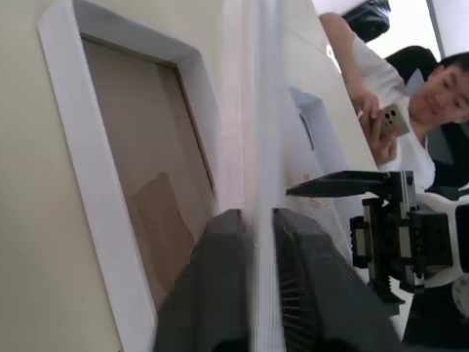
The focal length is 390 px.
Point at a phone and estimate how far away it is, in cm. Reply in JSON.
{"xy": [393, 123], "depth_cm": 85.9}
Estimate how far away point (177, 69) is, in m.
0.244
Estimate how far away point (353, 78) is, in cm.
98.5
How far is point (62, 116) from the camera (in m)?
0.157
